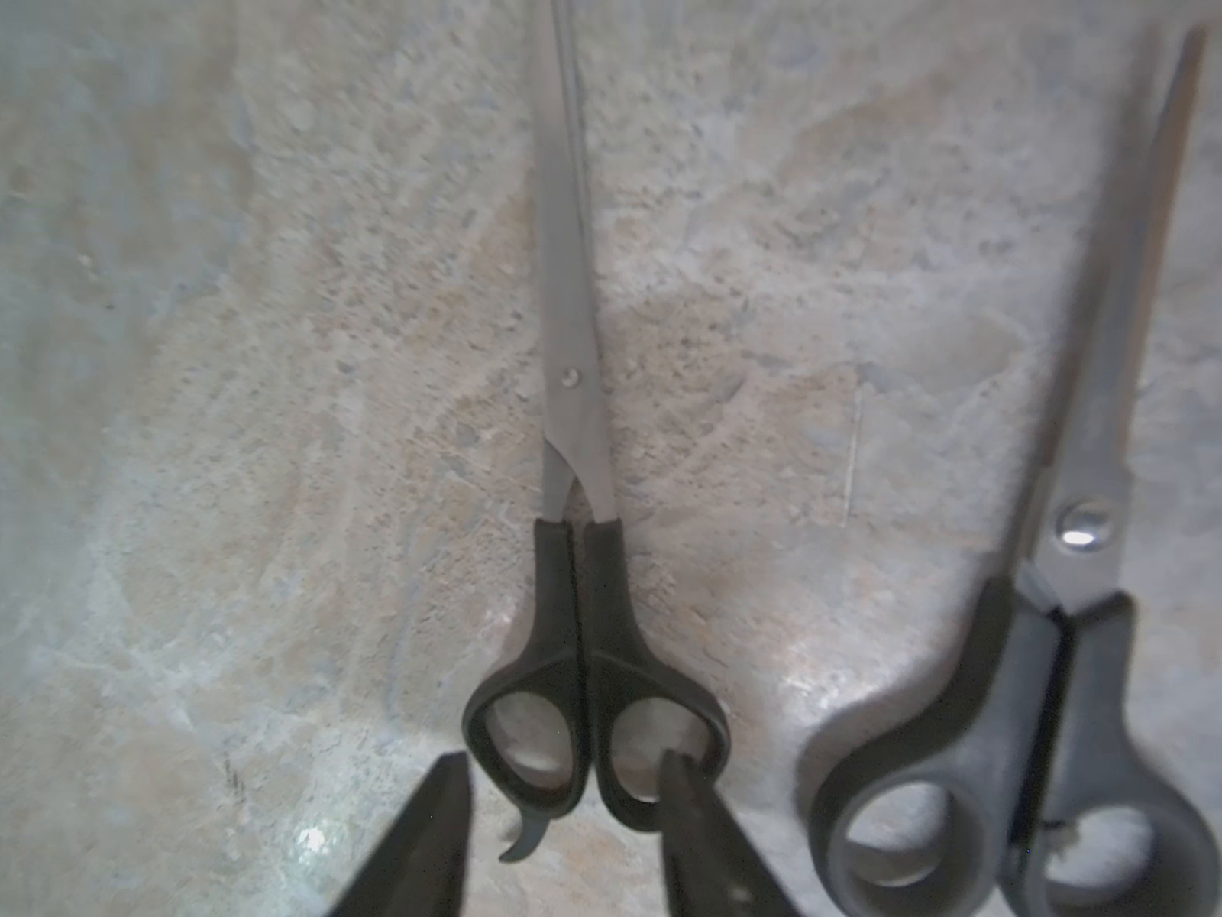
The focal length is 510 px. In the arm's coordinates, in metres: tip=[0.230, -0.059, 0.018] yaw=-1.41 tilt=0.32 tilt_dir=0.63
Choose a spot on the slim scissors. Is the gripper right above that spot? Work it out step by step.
Slim scissors: at (580, 603)
Spot straight below the gripper: (575, 746)
Offset right in the picture ~ 0.000 m
Offset up in the picture ~ 0.027 m
Picture right, in the arm's axes = (cos(yaw), sin(yaw)) = (cos(-1.41), sin(-1.41)) = (0.160, -0.987)
Picture up, in the arm's axes = (-sin(yaw), cos(yaw)) = (0.987, 0.160)
Move = offset right * picture right + offset up * picture up = 0.000 * (0.160, -0.987) + 0.027 * (0.987, 0.160) = (0.027, 0.004) m
Goal = tip + move = (0.230, -0.059) + (0.027, 0.004) = (0.257, -0.055) m
Length of the move = sqrt(0.027**2 + 0.004**2) = 0.027 m
Lined up (within 0.02 m)? 0.027 >= 0.02, so no
